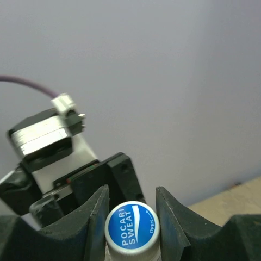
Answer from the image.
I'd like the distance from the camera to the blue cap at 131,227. approximately 0.107 metres
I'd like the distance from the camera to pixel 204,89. approximately 0.717 metres
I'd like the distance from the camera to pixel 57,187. approximately 0.227 metres
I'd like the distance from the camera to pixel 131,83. approximately 0.670 metres
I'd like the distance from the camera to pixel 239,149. approximately 0.826 metres
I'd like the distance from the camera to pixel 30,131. approximately 0.191 metres
